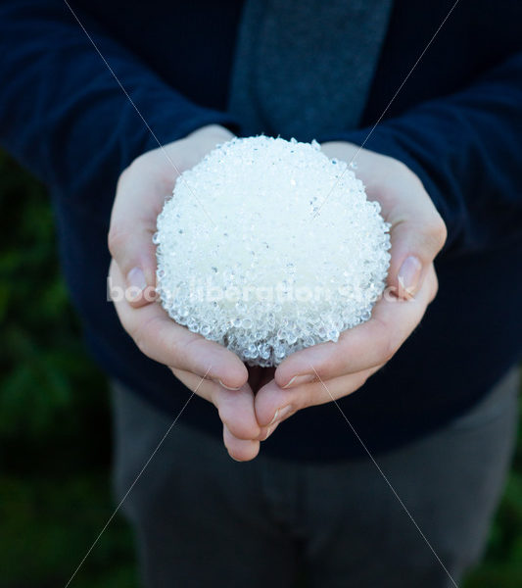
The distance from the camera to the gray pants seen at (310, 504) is 35 inches.
